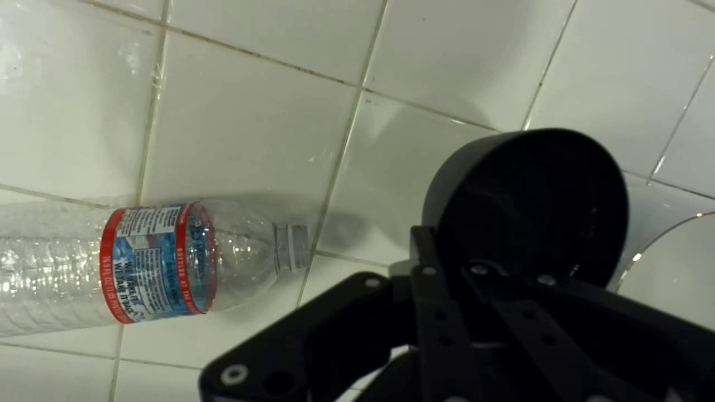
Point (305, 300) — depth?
29.3 centimeters

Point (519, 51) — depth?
25.5 centimeters

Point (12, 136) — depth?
23.3 centimeters

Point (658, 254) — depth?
20.0 centimeters

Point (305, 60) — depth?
24.0 centimeters

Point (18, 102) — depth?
22.7 centimeters

